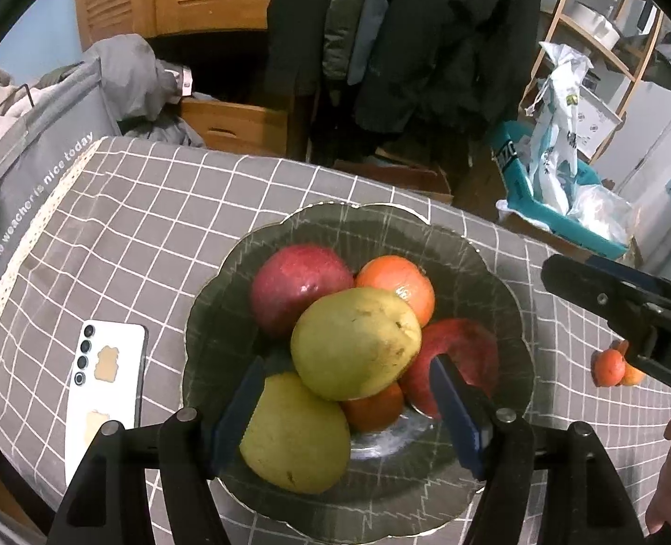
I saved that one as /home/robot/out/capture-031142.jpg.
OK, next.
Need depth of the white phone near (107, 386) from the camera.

16.1 centimetres

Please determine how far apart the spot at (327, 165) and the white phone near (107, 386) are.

69.2 centimetres

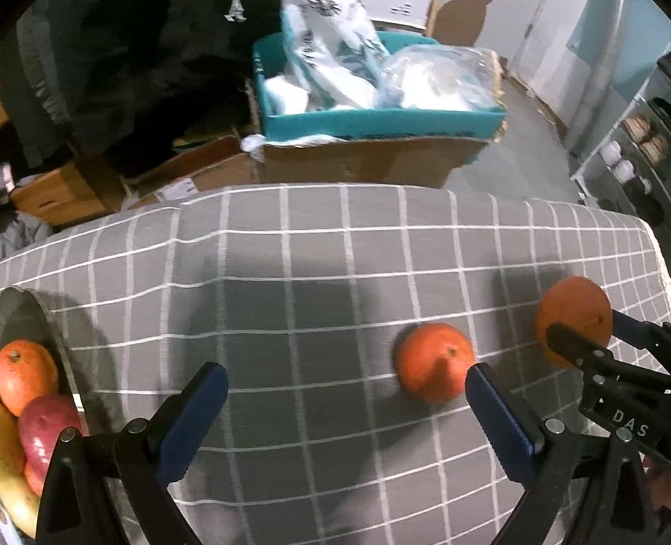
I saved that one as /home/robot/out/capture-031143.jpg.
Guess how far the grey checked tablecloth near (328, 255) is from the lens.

18.5 centimetres

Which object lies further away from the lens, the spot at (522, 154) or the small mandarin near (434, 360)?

the spot at (522, 154)

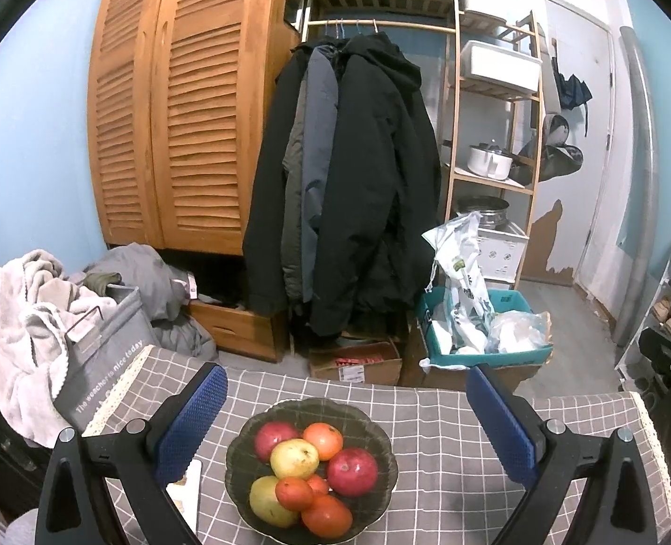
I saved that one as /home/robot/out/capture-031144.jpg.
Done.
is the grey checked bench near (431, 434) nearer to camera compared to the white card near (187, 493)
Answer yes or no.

no

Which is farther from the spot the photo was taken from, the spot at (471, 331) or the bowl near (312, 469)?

the spot at (471, 331)

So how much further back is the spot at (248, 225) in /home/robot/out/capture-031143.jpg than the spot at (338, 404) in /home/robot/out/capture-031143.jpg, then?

2.8 centimetres

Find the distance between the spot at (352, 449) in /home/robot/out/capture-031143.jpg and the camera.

14.2 centimetres

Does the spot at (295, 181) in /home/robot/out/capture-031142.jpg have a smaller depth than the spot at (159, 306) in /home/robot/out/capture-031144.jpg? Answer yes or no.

yes

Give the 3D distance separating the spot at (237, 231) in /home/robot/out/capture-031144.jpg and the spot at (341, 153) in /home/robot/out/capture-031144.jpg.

37.6 centimetres

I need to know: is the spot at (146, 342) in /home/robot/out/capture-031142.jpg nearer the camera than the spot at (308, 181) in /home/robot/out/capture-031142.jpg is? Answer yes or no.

yes

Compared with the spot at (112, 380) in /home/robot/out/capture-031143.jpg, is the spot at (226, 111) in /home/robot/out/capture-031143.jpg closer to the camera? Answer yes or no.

no

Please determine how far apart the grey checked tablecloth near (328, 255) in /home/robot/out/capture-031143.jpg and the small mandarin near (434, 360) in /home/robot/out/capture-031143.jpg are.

9.2 centimetres

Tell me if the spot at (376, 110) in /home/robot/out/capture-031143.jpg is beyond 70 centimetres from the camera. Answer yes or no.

no

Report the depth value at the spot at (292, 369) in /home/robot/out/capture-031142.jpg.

19.7 centimetres

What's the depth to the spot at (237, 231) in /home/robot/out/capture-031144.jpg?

77.4 centimetres

